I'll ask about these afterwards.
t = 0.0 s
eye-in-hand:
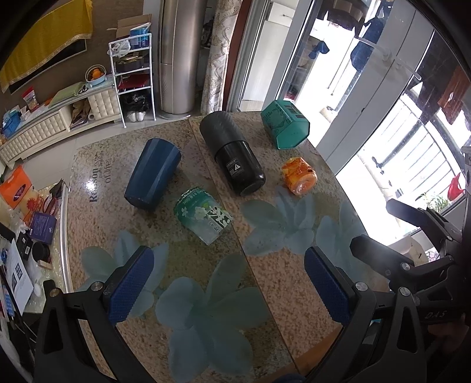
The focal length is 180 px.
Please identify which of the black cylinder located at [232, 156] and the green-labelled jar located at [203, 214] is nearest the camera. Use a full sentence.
In the depth comparison of the black cylinder located at [232, 156] and the green-labelled jar located at [203, 214], the closer one is the green-labelled jar.
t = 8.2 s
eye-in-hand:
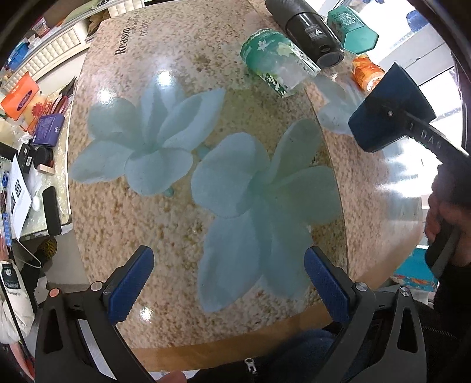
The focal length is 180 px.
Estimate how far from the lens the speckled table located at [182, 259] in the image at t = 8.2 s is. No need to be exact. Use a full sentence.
As far as I can tell, the speckled table located at [182, 259] in the image at t = 8.2 s is 0.17 meters from the camera.
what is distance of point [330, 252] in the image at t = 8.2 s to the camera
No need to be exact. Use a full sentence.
Relative to the camera, point [330, 252] in the image at t = 8.2 s sits at a depth of 0.20 meters.
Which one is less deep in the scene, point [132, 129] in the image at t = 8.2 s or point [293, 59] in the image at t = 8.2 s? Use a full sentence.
Between point [132, 129] in the image at t = 8.2 s and point [293, 59] in the image at t = 8.2 s, the one closer to the camera is point [293, 59] in the image at t = 8.2 s.
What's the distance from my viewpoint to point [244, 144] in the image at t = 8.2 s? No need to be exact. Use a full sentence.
The picture puts point [244, 144] in the image at t = 8.2 s at a depth of 0.19 meters.
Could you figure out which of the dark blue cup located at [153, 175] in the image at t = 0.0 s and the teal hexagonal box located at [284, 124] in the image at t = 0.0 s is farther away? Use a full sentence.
Looking at the dark blue cup located at [153, 175] in the image at t = 0.0 s and the teal hexagonal box located at [284, 124] in the image at t = 0.0 s, the one further back is the teal hexagonal box.
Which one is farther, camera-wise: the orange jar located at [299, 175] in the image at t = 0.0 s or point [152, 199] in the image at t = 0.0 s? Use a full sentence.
Between the orange jar located at [299, 175] in the image at t = 0.0 s and point [152, 199] in the image at t = 0.0 s, the one lying at greater depth is the orange jar located at [299, 175] in the image at t = 0.0 s.
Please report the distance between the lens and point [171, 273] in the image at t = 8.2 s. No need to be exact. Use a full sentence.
The picture puts point [171, 273] in the image at t = 8.2 s at a depth of 0.17 meters.
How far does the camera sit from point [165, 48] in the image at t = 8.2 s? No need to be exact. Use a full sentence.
The depth of point [165, 48] in the image at t = 8.2 s is 0.18 meters.
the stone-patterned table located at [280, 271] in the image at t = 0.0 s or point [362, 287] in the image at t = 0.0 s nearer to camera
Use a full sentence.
Between the stone-patterned table located at [280, 271] in the image at t = 0.0 s and point [362, 287] in the image at t = 0.0 s, the one more in the foreground is point [362, 287] in the image at t = 0.0 s.
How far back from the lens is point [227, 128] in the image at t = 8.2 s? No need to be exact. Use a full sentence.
Along the camera's viewing axis, point [227, 128] in the image at t = 8.2 s is 0.19 meters out.
